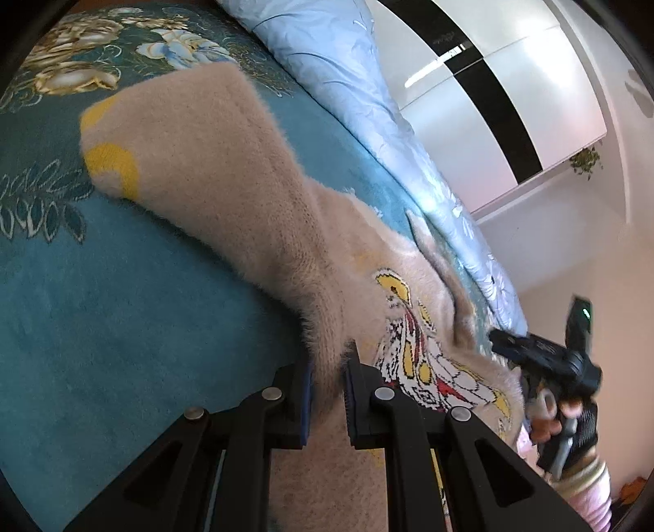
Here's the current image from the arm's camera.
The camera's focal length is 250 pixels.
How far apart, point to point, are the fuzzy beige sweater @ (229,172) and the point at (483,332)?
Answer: about 27.3 inches
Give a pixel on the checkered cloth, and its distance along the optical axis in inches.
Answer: I can't see the checkered cloth here.
